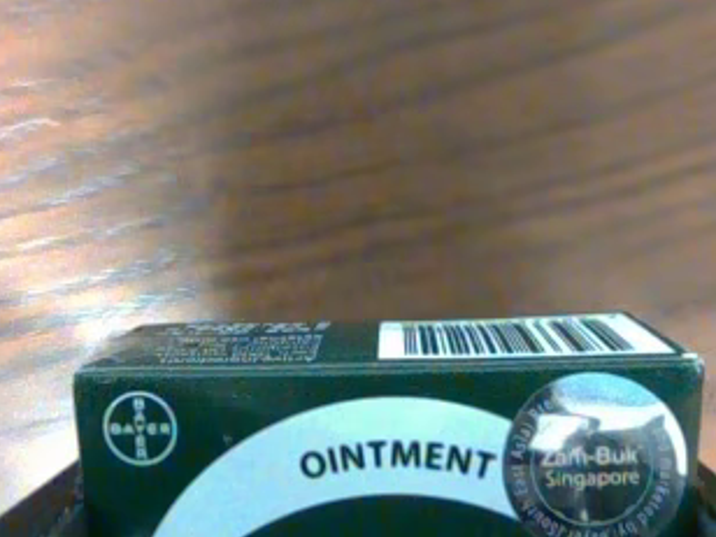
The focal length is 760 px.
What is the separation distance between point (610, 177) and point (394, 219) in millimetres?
40

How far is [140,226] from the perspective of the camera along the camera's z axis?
0.14 meters

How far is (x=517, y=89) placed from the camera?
0.435ft

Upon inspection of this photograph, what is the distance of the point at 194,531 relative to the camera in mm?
76

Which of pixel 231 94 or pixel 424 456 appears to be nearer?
pixel 424 456

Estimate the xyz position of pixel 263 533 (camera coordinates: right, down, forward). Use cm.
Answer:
(-0.9, 2.6, 7.6)

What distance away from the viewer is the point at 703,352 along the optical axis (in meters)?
0.14

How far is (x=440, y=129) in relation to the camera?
133 millimetres

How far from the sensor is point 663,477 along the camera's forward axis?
7.3 centimetres

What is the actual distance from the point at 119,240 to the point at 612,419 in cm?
9.4

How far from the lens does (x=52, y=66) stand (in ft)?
0.43

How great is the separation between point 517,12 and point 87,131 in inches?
3.08

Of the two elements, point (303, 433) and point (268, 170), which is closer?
point (303, 433)

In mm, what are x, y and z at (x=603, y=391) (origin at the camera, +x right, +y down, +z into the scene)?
(24, 12, 72)

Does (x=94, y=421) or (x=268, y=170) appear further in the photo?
(x=268, y=170)

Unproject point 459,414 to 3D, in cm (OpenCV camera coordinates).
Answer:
(1.0, 1.4, 7.3)

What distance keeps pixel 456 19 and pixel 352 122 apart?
26 millimetres

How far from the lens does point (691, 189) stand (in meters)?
0.14

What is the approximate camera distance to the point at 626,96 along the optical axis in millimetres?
133

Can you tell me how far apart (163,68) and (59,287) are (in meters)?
0.04

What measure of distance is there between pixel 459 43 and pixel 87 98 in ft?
0.21
